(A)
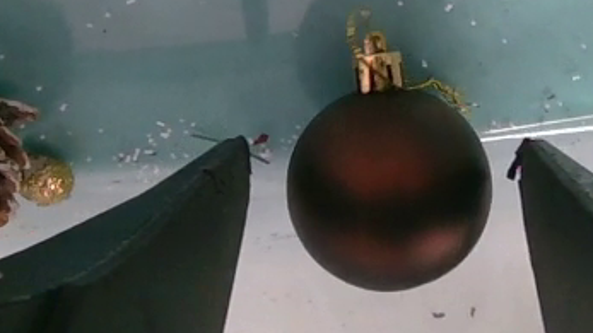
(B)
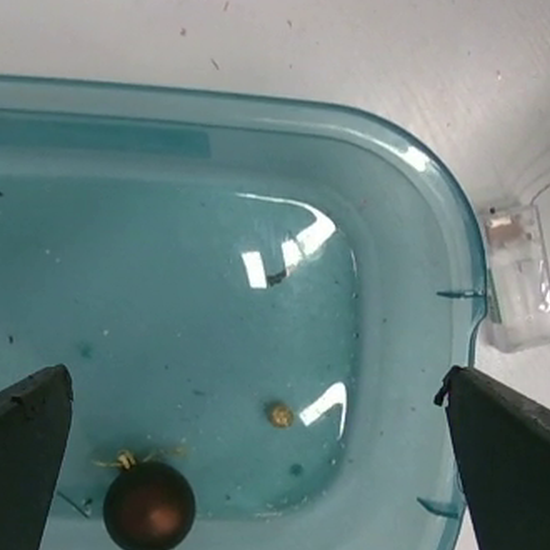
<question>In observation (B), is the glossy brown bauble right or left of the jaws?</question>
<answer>left</answer>
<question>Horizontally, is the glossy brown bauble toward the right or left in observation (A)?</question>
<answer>right</answer>
